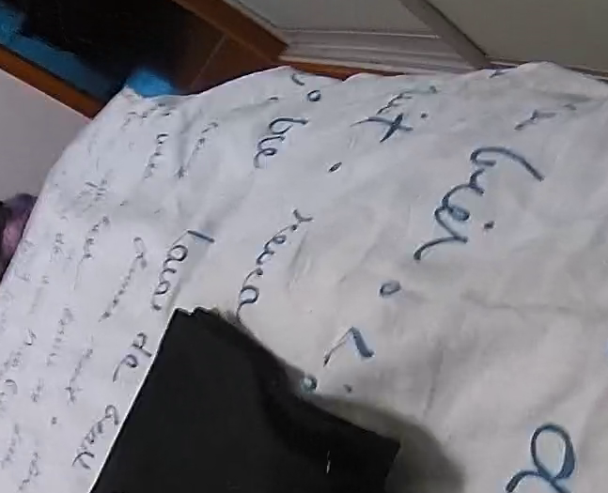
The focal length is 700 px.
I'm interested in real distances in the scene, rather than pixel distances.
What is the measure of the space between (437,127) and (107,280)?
0.220 metres

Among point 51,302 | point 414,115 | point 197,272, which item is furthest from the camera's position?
point 51,302

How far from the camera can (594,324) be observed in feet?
0.379

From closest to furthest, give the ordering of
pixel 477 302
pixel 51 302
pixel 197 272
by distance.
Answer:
pixel 477 302 → pixel 197 272 → pixel 51 302

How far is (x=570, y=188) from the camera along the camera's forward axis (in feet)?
0.451

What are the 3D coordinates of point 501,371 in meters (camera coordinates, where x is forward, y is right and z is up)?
(0.127, 0.038, -0.023)

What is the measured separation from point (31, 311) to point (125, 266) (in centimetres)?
18.6

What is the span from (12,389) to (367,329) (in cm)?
35.4

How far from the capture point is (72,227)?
1.546 feet

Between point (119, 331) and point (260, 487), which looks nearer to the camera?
point (260, 487)

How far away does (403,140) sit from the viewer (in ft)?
0.640

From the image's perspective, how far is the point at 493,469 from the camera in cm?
11.9

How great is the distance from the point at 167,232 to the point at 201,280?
0.060 meters

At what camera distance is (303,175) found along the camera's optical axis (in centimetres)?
23.0

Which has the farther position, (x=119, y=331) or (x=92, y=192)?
(x=92, y=192)

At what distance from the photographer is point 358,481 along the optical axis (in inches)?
5.26

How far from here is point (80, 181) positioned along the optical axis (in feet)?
1.712

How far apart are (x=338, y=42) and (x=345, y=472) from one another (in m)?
1.206

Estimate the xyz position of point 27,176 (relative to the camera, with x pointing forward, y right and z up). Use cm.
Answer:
(255.6, -105.9, 29.7)

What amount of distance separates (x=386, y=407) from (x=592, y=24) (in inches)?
22.68

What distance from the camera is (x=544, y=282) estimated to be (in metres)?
0.129

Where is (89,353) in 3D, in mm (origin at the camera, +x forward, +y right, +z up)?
(329, -105, -51)

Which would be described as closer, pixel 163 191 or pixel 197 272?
pixel 197 272
